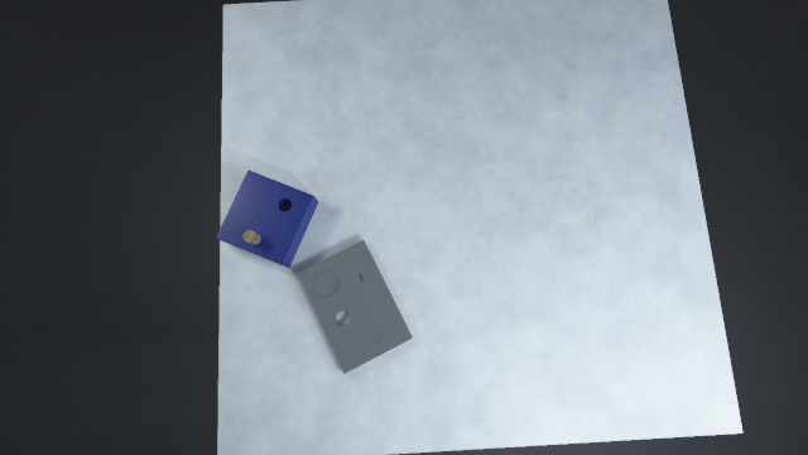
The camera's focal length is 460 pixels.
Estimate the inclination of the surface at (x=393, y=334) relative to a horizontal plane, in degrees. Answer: 0 degrees
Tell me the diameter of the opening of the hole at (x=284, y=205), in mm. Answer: 23 millimetres
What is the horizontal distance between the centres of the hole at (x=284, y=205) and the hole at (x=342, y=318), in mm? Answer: 215 millimetres
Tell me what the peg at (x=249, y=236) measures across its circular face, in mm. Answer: 21 millimetres
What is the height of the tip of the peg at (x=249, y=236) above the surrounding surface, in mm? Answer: 27 millimetres
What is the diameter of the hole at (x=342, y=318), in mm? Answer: 25 millimetres
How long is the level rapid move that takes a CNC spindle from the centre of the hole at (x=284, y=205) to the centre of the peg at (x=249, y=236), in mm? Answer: 76 millimetres
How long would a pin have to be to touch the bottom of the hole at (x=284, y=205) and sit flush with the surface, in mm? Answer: 24 millimetres
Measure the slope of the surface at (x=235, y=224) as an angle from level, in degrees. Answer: 0 degrees
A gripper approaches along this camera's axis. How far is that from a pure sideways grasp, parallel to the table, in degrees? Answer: 80 degrees
